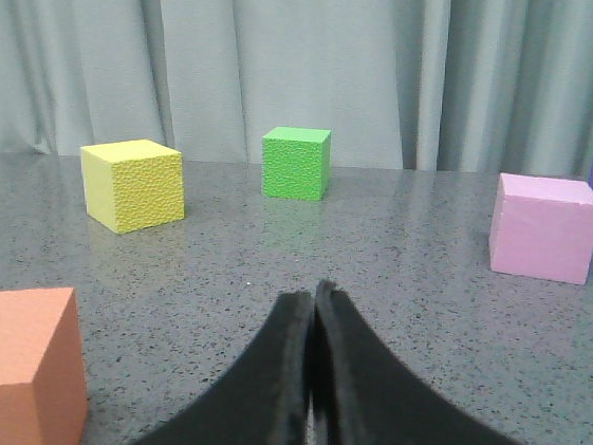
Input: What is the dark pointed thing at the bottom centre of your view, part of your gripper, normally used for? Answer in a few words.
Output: Gripping objects
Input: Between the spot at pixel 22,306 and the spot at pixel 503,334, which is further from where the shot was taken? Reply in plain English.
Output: In this photo, of the spot at pixel 503,334 and the spot at pixel 22,306, the more distant one is the spot at pixel 503,334.
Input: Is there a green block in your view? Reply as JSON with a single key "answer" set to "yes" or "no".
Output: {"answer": "yes"}
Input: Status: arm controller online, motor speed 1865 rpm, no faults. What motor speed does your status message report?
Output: The reported motor speed is 1865 rpm.
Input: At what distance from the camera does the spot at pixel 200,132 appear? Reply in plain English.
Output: The photo places the spot at pixel 200,132 at a depth of 634 mm.
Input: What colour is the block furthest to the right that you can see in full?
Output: Pink
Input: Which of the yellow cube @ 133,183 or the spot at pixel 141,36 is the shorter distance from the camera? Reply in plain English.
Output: The nearer to the camera, of the yellow cube @ 133,183 and the spot at pixel 141,36, is the yellow cube @ 133,183.
